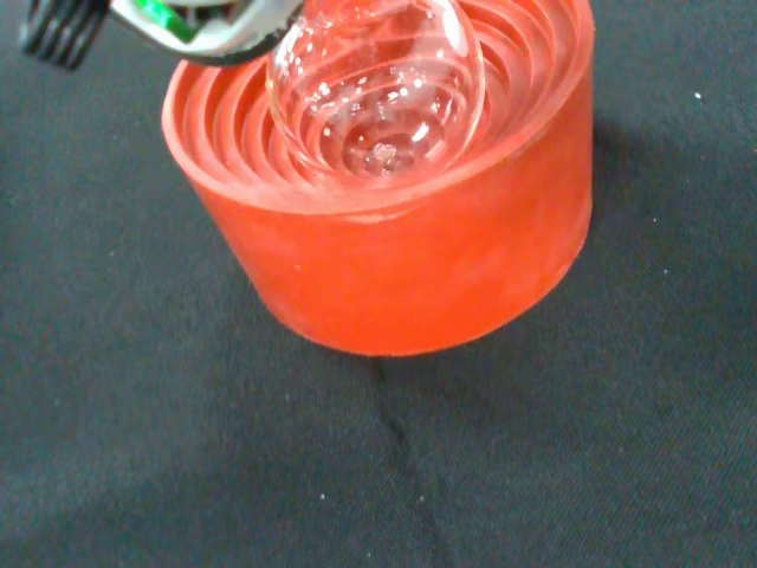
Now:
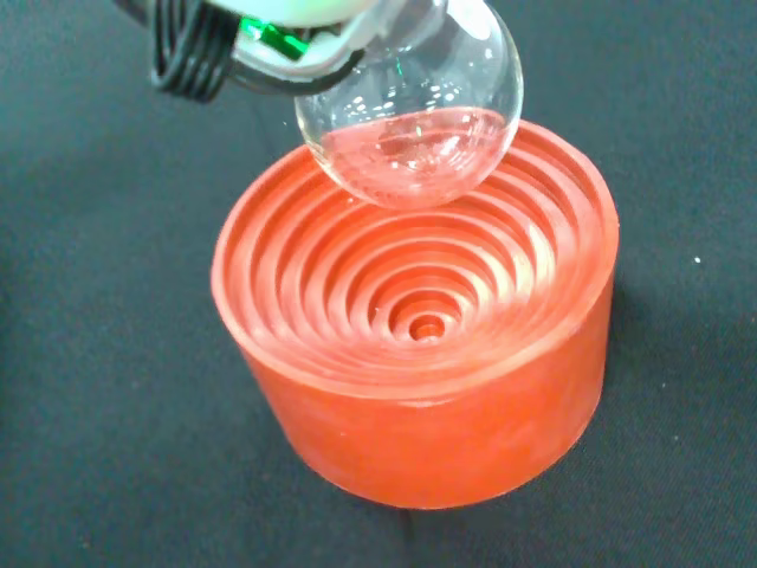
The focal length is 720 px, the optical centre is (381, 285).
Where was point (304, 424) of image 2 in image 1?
[262, 261]
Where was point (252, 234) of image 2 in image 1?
[207, 74]
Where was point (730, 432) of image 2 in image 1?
[724, 264]
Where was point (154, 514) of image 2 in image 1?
[127, 371]
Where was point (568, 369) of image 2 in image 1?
[536, 186]
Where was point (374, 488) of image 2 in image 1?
[342, 331]
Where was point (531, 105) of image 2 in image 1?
out of view
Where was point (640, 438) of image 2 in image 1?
[626, 275]
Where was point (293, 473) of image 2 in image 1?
[266, 328]
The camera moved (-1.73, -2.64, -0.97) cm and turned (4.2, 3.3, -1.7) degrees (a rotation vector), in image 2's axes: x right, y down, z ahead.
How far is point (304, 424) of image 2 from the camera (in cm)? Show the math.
Match in image 1: (262, 261)
Lens distortion: small
Without the rotation = (262, 261) rotated by (-4.2, -3.3, 1.7) degrees = (219, 310)
Shift in y = 310 − 424 = -114 px
Pixels from centre = 310 − 285 = 25 px
Depth = (focal length × move down − pixels from centre × move ahead) ÷ shift = (720 × (-2.64) − 25 × (-0.97)) ÷ (-114) = (-1900.8 − (-24.25)) ÷ (-114) = -1876.55 ÷ (-114) = 16.5 cm
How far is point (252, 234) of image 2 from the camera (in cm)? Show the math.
Match in image 1: (207, 74)
Lens distortion: small
Without the rotation = (207, 74) rotated by (-4.2, -3.3, 1.7) degrees = (172, 122)
Shift in y = 122 − 234 = -112 px
Pixels from centre = 122 − 285 = -163 px
Depth = (focal length × move down − pixels from centre × move ahead) ÷ shift = (720 × (-2.64) − (-163) × (-0.97)) ÷ (-112) = (-1900.8 − 158.11) ÷ (-112) = -2058.91 ÷ (-112) = 18.4 cm
